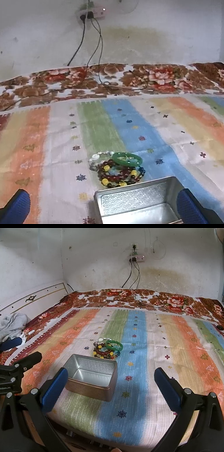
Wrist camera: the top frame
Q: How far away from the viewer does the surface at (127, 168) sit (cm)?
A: about 38.3 cm
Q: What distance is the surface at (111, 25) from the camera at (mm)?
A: about 1118 mm
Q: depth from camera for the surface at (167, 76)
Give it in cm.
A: about 110.3 cm
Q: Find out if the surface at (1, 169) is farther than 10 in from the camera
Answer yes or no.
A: yes
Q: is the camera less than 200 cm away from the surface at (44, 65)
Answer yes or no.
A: yes
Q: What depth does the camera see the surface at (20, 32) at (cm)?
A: about 100.8 cm
